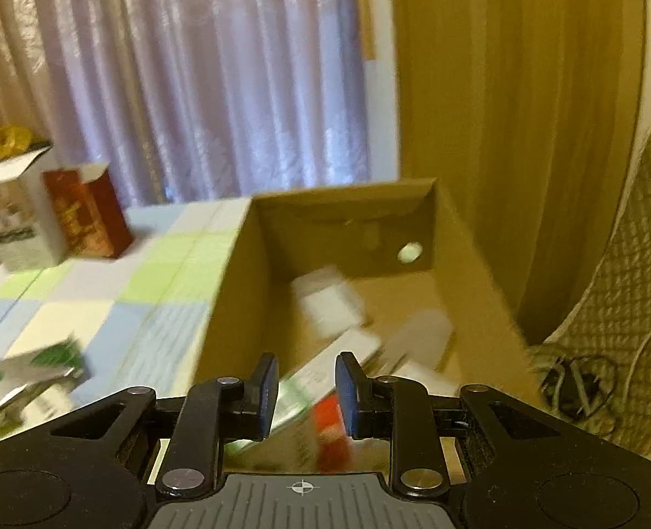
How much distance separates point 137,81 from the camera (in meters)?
1.32

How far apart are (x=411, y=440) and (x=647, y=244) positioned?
71.8 centimetres

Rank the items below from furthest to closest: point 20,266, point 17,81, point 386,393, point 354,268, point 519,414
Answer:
1. point 17,81
2. point 20,266
3. point 354,268
4. point 386,393
5. point 519,414

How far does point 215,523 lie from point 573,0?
2.570 feet

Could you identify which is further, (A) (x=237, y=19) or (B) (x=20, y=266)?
(A) (x=237, y=19)

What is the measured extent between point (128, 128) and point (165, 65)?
0.970 feet

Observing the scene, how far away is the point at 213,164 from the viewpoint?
5.155 feet

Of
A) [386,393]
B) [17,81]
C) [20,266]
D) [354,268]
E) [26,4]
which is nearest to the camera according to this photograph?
[386,393]

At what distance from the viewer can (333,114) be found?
4.750 feet

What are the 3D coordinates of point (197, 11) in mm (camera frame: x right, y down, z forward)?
(-450, -924, 1222)

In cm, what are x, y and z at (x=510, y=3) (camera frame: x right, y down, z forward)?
(30.3, -41.5, 50.6)

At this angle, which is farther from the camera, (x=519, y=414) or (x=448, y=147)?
(x=448, y=147)

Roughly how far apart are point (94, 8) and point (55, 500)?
66.04 inches

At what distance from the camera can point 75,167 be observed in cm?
50.4

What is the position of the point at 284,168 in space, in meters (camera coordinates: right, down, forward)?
(-0.162, -0.381, 1.595)

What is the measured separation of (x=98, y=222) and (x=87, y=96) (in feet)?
3.80

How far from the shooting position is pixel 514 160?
668mm

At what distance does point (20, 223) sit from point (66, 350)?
287 millimetres

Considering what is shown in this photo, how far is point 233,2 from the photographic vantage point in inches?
47.65

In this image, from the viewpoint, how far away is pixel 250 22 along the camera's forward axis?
125.3 centimetres

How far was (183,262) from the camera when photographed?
582mm

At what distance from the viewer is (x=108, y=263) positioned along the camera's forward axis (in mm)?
595
